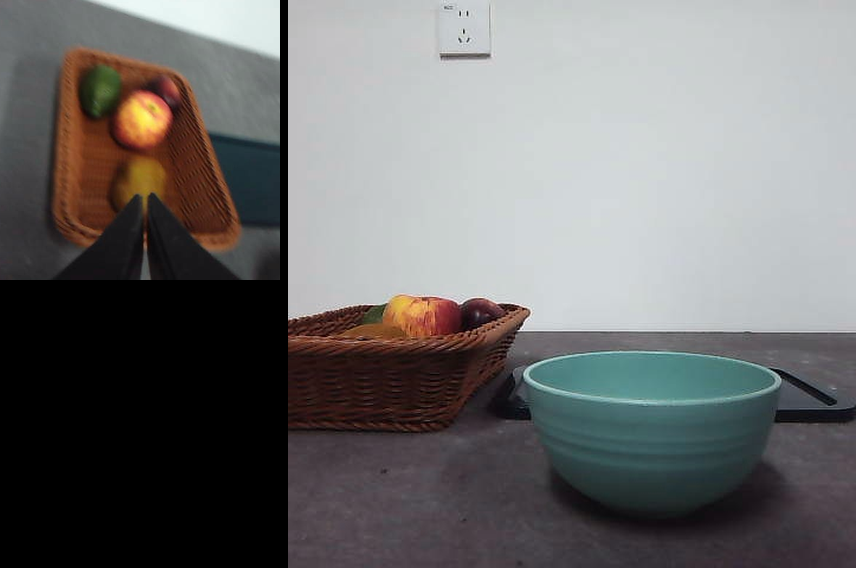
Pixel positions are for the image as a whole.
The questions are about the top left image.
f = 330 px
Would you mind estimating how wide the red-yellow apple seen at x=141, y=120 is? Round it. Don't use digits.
Seven centimetres.
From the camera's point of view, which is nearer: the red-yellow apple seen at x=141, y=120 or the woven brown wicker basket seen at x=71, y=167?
The woven brown wicker basket.
